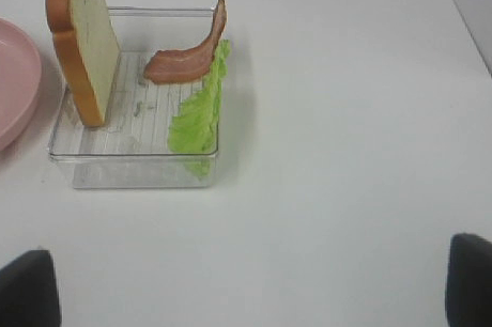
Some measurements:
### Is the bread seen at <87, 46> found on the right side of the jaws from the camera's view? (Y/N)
N

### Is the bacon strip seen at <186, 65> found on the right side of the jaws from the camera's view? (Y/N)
N

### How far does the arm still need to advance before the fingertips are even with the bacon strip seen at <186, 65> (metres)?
0.425 m

